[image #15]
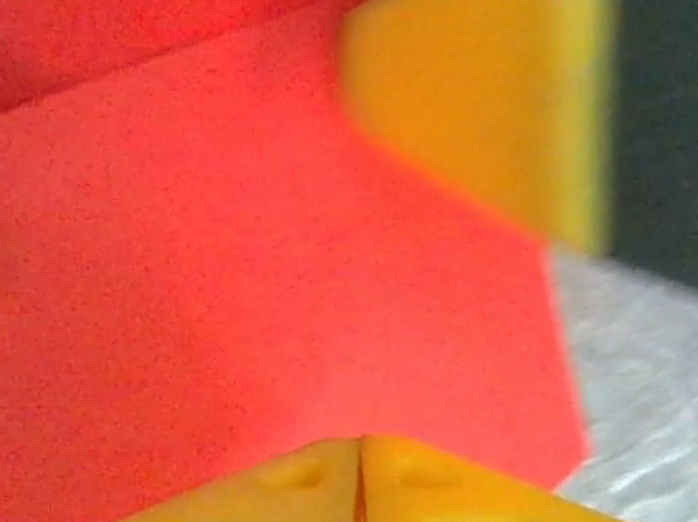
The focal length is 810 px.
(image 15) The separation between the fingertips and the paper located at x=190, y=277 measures 3.1 cm.
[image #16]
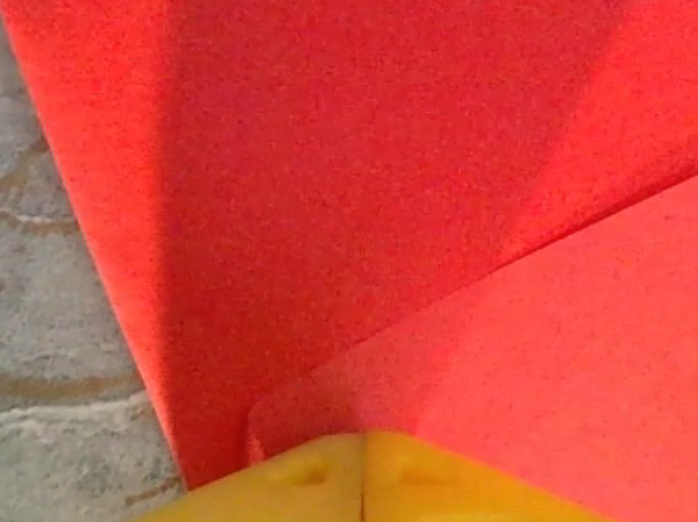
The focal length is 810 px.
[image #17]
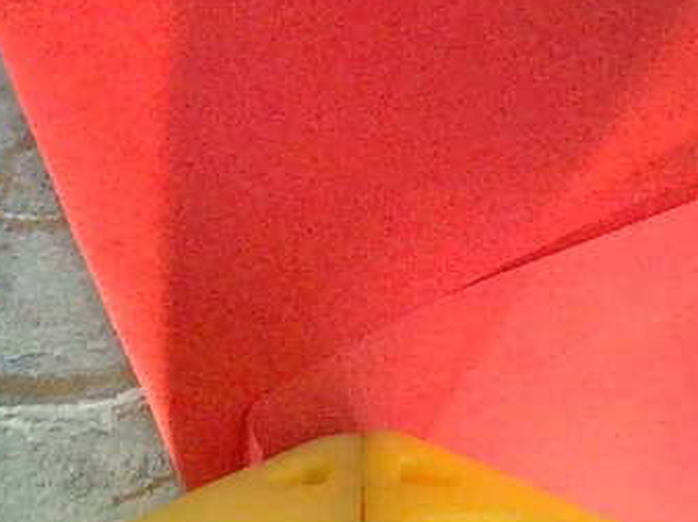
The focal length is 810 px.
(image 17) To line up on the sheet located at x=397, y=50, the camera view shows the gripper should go up.
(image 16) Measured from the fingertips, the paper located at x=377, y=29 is 5.1 cm away.
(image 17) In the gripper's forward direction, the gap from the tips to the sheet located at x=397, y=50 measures 1.5 cm.
